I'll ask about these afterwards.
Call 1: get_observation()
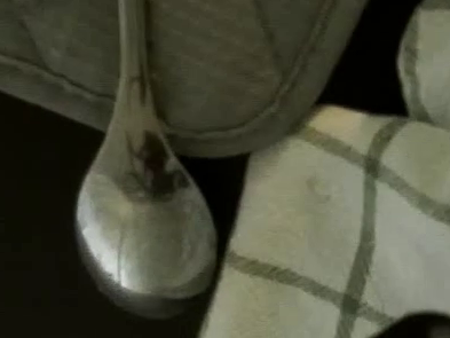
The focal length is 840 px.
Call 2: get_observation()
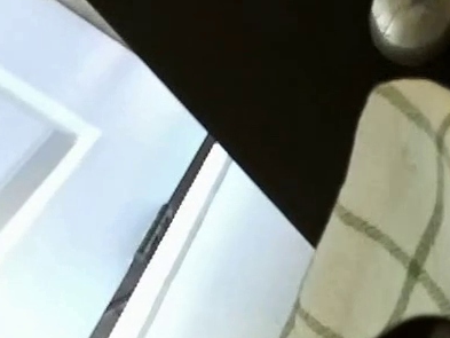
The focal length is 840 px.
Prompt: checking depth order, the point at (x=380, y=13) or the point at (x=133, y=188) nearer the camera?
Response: The point at (x=380, y=13).

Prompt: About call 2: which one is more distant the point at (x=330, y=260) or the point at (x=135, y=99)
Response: The point at (x=135, y=99).

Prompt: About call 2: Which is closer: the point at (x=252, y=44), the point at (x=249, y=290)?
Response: The point at (x=252, y=44).

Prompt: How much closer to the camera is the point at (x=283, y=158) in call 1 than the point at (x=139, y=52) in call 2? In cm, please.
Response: 14.7 cm.

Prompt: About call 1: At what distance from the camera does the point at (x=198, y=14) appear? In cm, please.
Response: 20.4 cm.

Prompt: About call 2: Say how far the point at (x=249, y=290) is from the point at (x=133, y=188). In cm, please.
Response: 32.7 cm.

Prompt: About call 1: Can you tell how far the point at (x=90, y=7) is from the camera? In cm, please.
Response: 20.8 cm.

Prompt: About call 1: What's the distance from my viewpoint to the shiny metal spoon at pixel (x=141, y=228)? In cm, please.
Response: 21.7 cm.

